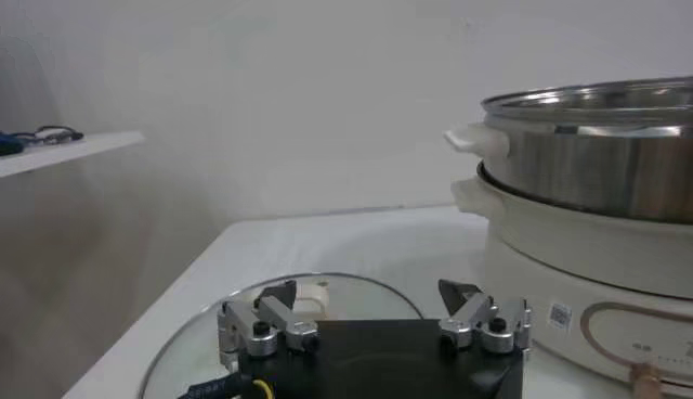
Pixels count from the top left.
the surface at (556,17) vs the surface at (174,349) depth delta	22 centimeters
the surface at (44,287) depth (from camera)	82 centimeters
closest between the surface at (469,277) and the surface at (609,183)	The surface at (609,183)
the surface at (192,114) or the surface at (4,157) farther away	The surface at (192,114)
